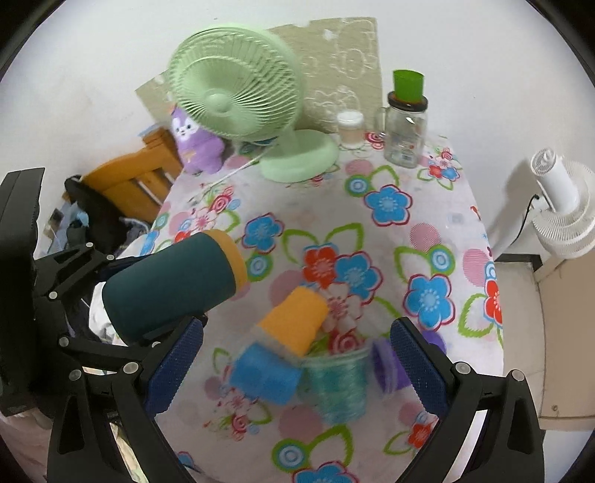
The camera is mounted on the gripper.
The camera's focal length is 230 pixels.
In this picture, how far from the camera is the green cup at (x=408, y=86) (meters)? 0.254 meters.
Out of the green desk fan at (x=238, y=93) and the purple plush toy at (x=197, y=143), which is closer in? The green desk fan.
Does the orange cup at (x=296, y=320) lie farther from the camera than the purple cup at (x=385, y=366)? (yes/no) Yes.
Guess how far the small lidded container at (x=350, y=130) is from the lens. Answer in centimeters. 40.7 centimeters.
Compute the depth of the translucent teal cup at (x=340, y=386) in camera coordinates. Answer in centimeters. 19.9 centimeters.
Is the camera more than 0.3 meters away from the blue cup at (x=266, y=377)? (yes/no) No.
